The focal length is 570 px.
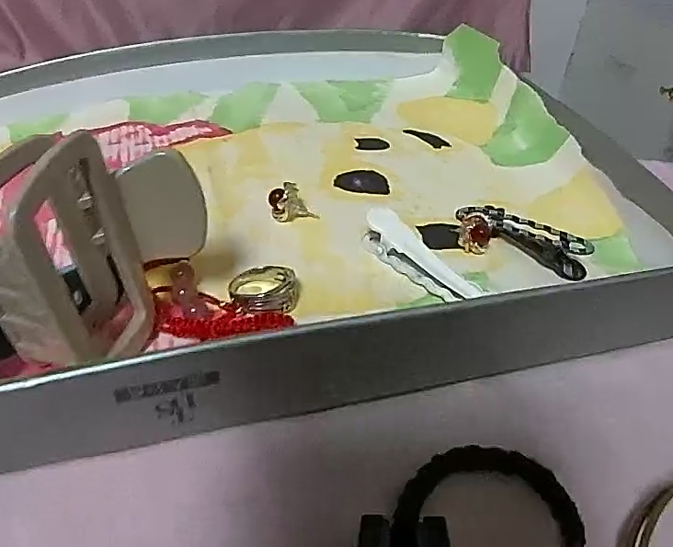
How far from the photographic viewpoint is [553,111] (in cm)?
26.1

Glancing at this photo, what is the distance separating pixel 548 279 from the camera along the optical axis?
18.7 cm

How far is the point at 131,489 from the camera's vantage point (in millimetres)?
123

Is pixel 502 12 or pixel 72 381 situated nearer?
pixel 72 381

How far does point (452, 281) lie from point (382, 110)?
0.516ft

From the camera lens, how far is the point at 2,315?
128 millimetres

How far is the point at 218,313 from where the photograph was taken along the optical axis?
165 mm

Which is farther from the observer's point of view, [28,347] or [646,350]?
[646,350]

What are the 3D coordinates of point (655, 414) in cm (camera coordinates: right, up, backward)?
(9.9, -4.1, -15.2)

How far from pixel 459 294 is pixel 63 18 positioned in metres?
1.213

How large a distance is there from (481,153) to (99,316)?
0.191 meters

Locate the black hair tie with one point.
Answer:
(536,479)

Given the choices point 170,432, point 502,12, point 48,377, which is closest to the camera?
point 48,377

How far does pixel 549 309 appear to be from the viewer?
13.9 centimetres

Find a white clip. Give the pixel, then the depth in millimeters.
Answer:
(415, 256), 182 millimeters

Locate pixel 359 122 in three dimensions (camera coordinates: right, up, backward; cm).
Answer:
(1.0, 7.8, -28.5)

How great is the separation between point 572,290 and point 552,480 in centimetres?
4.9

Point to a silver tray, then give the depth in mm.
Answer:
[263, 385], 126 mm

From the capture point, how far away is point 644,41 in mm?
1115

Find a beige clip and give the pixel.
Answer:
(61, 247)

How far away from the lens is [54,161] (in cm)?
11.5
